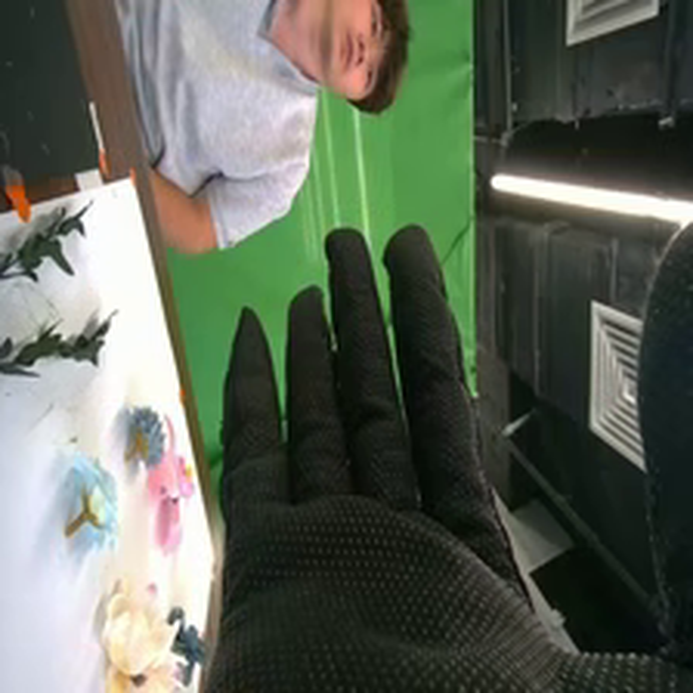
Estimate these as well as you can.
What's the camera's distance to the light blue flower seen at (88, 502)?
0.199 metres.
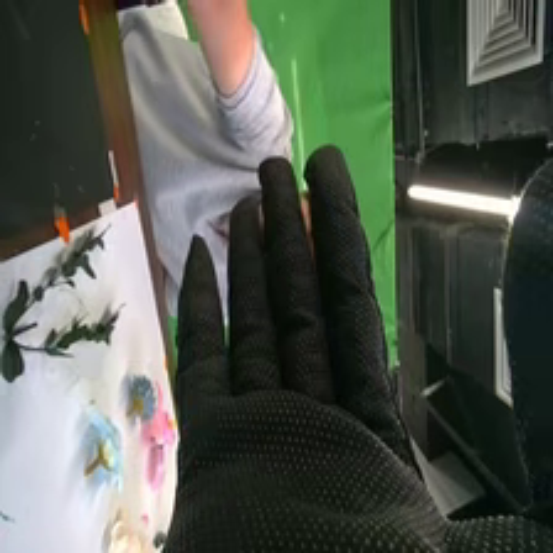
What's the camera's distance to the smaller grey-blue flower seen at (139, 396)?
0.287 metres.
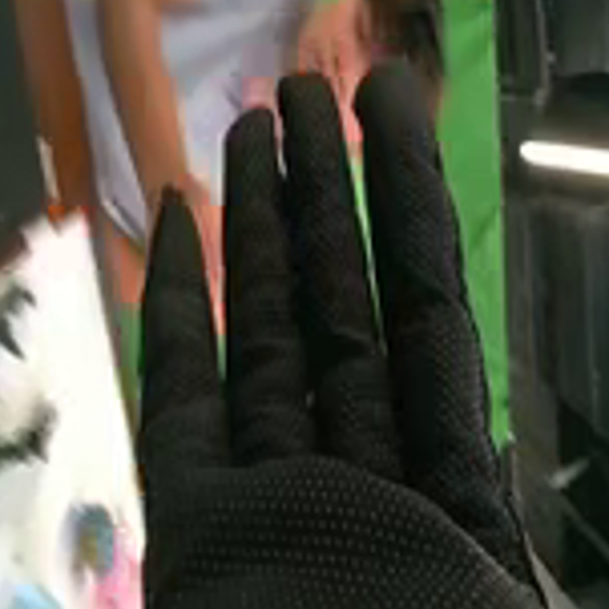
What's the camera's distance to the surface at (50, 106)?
0.344 metres.
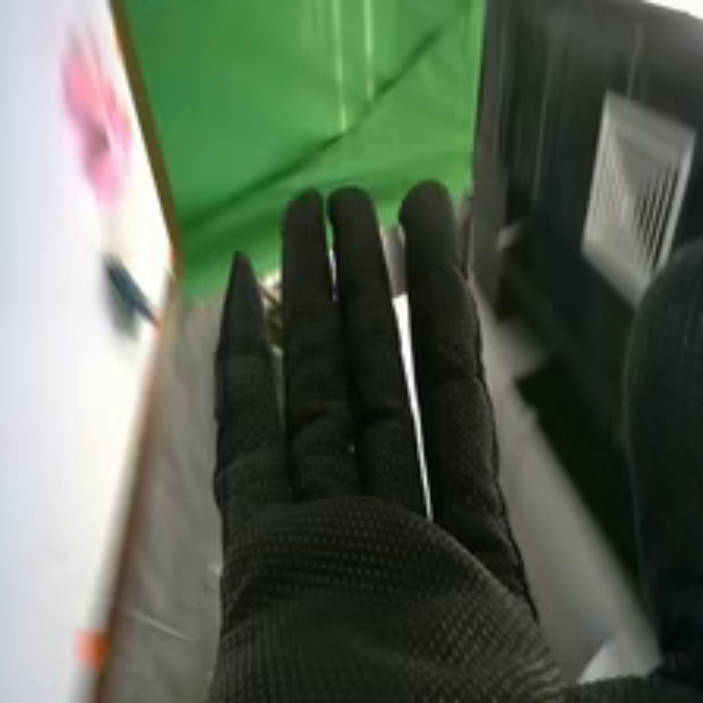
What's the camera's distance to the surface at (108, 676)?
0.228 metres.
